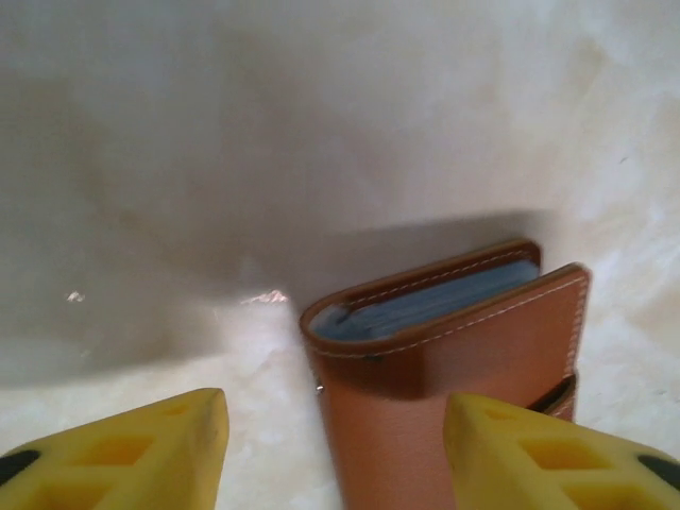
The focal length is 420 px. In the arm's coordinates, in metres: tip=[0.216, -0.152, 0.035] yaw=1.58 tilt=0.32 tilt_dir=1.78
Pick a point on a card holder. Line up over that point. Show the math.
Card holder: pixel (446, 372)
Going straight down, the gripper lands at: (329, 396)
Error right in the picture ≈ 0.028 m
Error up in the picture ≈ 0.005 m
Picture right, in the arm's axes = (cos(yaw), sin(yaw)) = (cos(1.58), sin(1.58)) = (-0.009, 1.000)
Picture up, in the arm's axes = (-sin(yaw), cos(yaw)) = (-1.000, -0.009)
Move = error right × picture right + error up × picture up = 0.028 × (-0.009, 1.000) + 0.005 × (-1.000, -0.009) = (-0.005, 0.028) m
New position = tip + move = (0.216, -0.152) + (-0.005, 0.028) = (0.211, -0.124) m
Distance to move = √((-0.005)² + 0.028²) = 0.028 m
Lined up already (within 0.02 m)? 0.028 ≥ 0.02, so no
